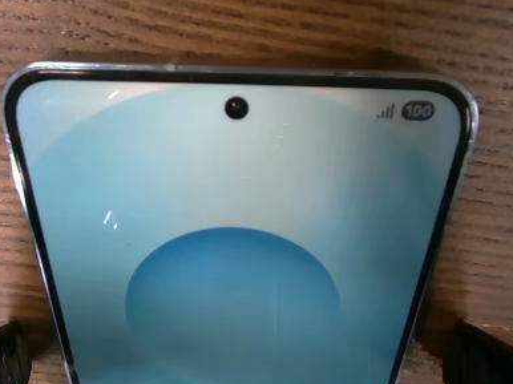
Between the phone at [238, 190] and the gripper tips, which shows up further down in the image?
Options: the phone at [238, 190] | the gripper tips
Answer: the gripper tips
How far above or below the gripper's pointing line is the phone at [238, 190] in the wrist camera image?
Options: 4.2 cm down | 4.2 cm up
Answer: 4.2 cm up
